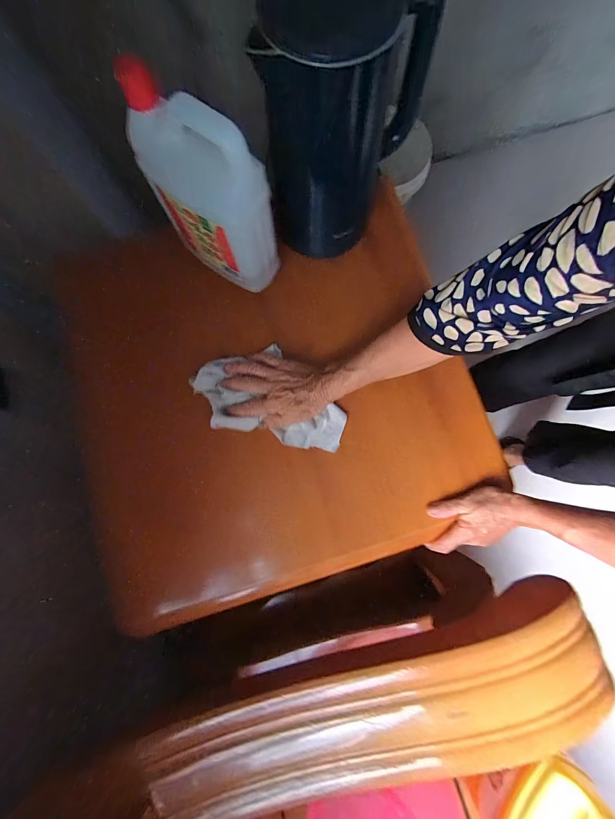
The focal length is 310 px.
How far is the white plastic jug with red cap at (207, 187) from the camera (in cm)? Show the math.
Edge pixels: (124, 54), (263, 290)
True span ≈ 31.7 cm
Span in the image = √((263 - 124)² + (290 - 54)²) = 274 px
Depth = focal length · true span / span in the image = 310 · 31.7 / 274 = 35.9 cm
